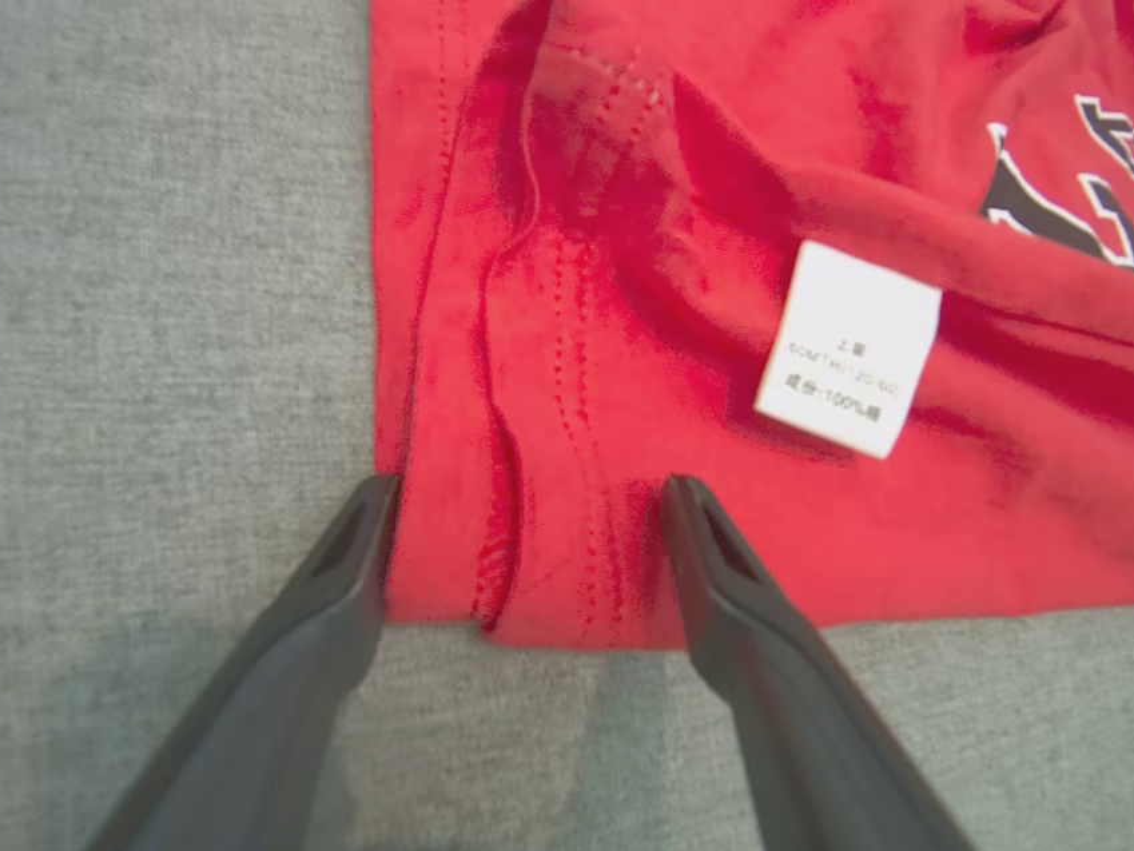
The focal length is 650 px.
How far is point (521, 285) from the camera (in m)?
0.110
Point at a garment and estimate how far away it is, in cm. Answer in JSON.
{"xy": [1067, 155], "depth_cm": 17.3}
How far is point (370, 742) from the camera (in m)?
0.091
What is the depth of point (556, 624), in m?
0.099
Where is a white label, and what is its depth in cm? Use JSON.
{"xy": [860, 318], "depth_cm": 10.9}
